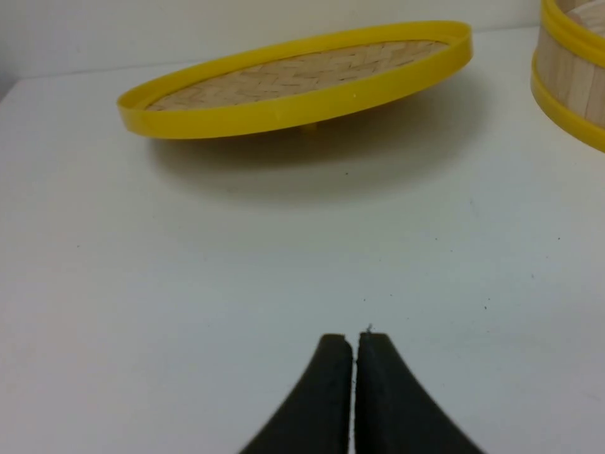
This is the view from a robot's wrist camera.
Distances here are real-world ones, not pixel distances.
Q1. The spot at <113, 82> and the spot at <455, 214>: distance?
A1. approximately 35.0 centimeters

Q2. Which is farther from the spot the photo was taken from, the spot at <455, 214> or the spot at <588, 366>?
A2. the spot at <455, 214>

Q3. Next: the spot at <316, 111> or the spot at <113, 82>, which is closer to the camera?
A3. the spot at <316, 111>

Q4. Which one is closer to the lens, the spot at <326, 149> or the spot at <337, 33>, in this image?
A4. the spot at <326, 149>

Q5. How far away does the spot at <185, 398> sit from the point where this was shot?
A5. approximately 26.8 centimeters

